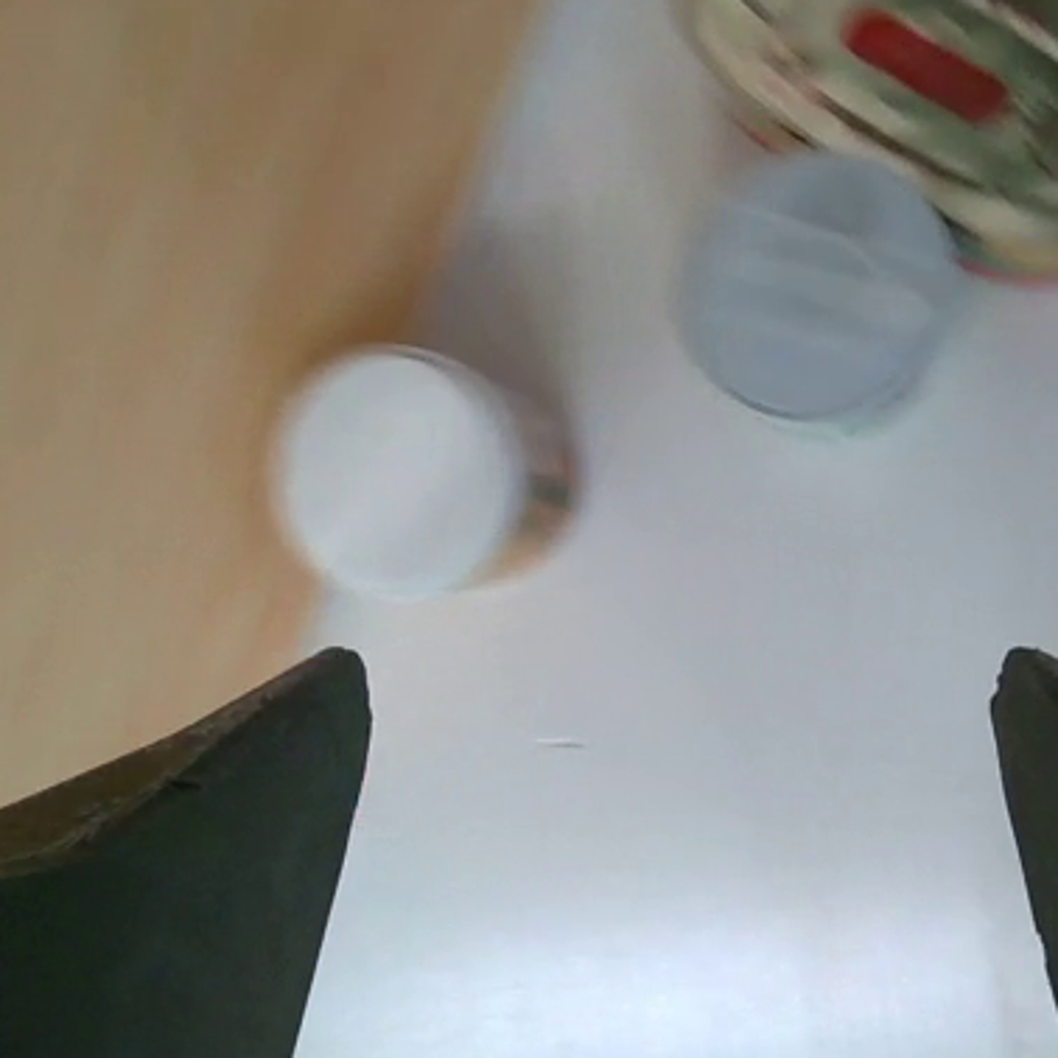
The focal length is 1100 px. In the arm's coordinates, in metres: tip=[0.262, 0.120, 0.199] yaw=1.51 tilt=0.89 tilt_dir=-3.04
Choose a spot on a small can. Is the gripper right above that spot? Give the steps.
Small can: at (866, 20)
Spot straight below the gripper: (798, 588)
Gap right in the image ≈ 0.021 m
Gap up in the image ≈ 0.156 m
Image right, in the arm's axes = (cos(yaw), sin(yaw)) = (cos(1.51), sin(1.51)) = (0.061, 0.998)
Image up, in the arm's axes = (-sin(yaw), cos(yaw)) = (-0.998, 0.061)
Move = gap right · image right + gap up · image up = 0.021 · (0.061, 0.998) + 0.156 · (-0.998, 0.061) = (-0.154, 0.030) m
Target = tip + move = (0.262, 0.120) + (-0.154, 0.030) = (0.108, 0.150) m
Distance to move = √((-0.154)² + 0.030²) = 0.157 m
Lined up (within 0.02 m)? 0.157 ≥ 0.02, so no
